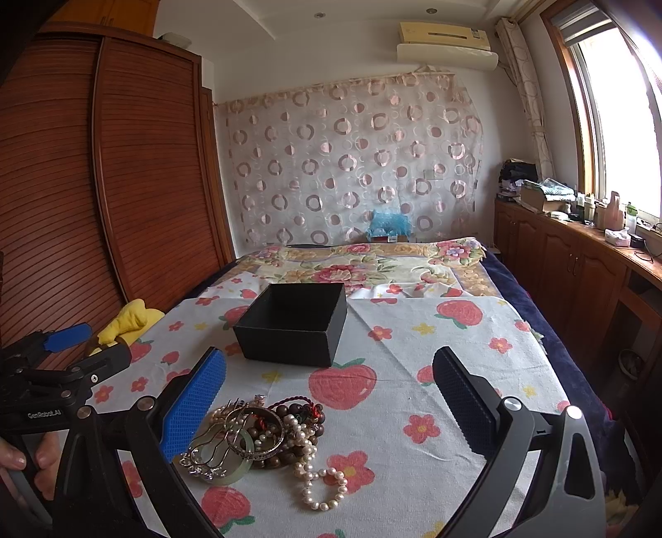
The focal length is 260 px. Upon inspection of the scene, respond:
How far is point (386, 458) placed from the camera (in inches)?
7.16

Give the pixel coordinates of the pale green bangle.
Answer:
(244,467)

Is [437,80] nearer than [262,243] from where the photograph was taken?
Yes

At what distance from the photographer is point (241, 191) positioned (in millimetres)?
2208

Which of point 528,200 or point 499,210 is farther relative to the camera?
point 499,210

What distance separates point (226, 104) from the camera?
1863mm

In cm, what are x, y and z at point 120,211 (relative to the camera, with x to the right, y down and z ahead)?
(-81.7, -26.3, 71.8)

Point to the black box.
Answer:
(293, 326)

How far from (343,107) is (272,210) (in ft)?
3.655

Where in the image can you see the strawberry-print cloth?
(435,343)

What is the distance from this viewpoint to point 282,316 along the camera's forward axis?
41.8cm

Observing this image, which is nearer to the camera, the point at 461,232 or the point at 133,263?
the point at 133,263

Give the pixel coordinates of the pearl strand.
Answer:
[318,484]

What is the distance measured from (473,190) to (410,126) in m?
0.747

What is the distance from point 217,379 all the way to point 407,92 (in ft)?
7.489

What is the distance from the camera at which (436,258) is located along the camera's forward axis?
1.279 meters

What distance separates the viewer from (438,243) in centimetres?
140.3

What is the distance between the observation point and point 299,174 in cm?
206.6

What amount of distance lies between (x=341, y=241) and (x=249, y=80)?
181.3 cm

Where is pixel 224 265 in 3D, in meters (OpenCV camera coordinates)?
(-0.646, -0.087, 1.479)

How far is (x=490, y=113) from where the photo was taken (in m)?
1.505
